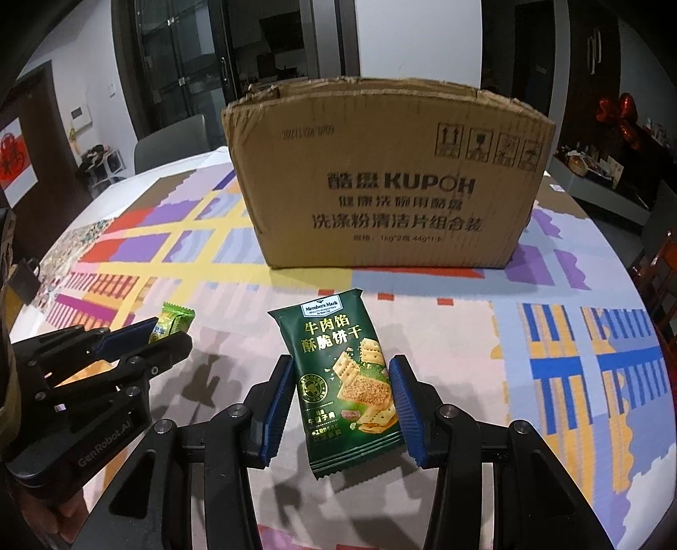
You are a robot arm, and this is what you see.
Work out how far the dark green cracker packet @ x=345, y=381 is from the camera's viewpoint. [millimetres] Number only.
109
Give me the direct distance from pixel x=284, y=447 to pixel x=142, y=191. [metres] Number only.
0.695
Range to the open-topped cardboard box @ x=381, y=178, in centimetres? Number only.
16.2
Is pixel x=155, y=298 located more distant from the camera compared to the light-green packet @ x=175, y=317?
Yep
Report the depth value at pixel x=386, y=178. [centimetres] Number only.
16.2
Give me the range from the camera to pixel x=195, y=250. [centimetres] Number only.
28.0
